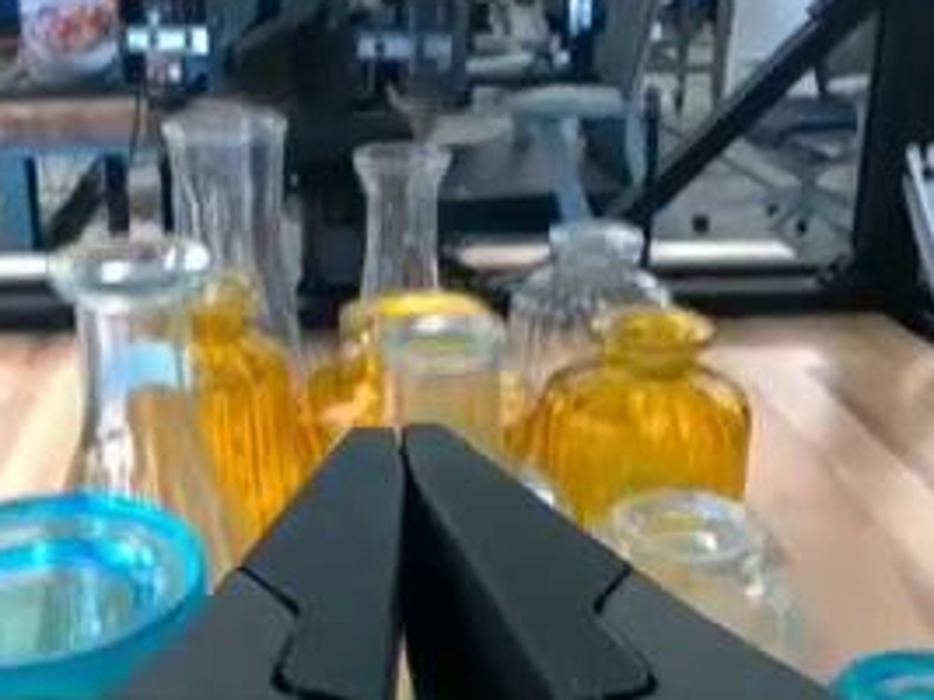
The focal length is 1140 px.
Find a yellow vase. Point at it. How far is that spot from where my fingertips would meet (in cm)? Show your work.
Where the fingertips would meet: at (410, 481), depth ~ 11.0 cm
Yellow vase: at (634, 432), depth ~ 32.3 cm
Forward = object depth - fingertip depth = 32.3 - 11.0 = 21.3 cm
Right of the fingertips ~ 8.4 cm
Down from the fingertips ~ 2.4 cm
Distance = sqrt(forward**2 + right**2 + down**2) = sqrt(21.3**2 + 8.4**2 + 2.4**2) = 23.0 cm
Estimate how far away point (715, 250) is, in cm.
87.3
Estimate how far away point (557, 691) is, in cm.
6.1
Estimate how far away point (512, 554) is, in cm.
7.7
